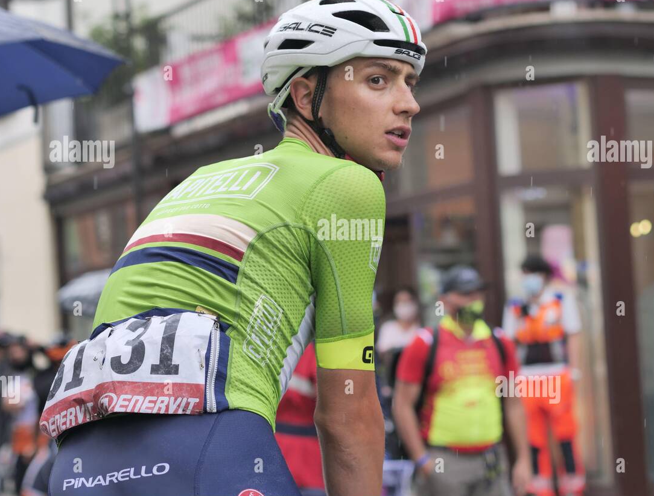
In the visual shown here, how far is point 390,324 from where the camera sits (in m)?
10.8

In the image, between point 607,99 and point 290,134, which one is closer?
point 290,134

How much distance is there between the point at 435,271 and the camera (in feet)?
38.6

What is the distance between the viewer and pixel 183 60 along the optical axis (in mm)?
15434

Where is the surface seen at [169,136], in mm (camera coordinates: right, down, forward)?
(-2515, -1785, 16580)

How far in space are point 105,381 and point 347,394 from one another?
1.69 ft

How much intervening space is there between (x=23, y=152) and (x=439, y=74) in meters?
12.6

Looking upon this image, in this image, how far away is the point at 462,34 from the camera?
36.3 ft

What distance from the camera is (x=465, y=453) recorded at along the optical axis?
6.96 m

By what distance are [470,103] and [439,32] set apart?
0.84 m

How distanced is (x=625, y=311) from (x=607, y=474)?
1.70m

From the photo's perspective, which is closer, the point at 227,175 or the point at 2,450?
the point at 227,175

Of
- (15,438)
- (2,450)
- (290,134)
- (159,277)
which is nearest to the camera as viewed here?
(159,277)

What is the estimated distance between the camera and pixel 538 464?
925 centimetres

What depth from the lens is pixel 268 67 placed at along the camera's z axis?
2.53 meters

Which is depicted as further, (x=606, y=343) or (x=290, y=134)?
(x=606, y=343)

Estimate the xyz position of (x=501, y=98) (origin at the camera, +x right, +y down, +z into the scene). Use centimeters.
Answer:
(190, -163, 1125)

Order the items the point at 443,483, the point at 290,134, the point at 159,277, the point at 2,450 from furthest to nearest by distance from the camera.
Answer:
the point at 2,450 > the point at 443,483 > the point at 290,134 > the point at 159,277

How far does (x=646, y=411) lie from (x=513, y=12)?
4446 millimetres

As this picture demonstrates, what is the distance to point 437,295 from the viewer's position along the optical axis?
1167cm

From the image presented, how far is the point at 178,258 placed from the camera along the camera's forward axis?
2101 millimetres

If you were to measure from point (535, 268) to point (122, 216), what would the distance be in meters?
10.4

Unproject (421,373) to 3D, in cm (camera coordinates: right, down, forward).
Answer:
(65, 87, 715)
